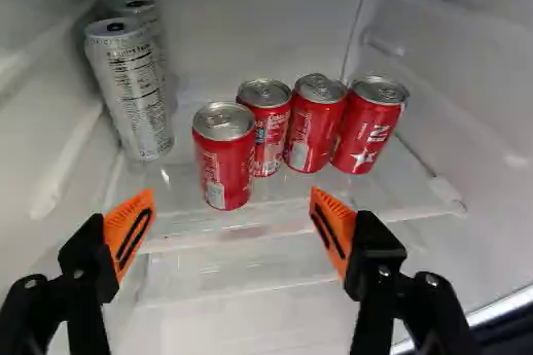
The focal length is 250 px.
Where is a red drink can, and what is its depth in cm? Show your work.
Position in the image: (223, 126)
Edge pixels: (196, 156), (252, 156)
Size in pixels = 252 - 196 = 56 px
Physical size: about 5.1 cm
Depth = focal length * physical size / size in pixels = 250 * 5.1 / 56 = 22.8 cm
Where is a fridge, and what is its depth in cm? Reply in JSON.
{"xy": [8, 152], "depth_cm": 15.4}
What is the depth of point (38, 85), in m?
0.18
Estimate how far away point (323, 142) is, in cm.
26.7
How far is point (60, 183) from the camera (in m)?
0.20
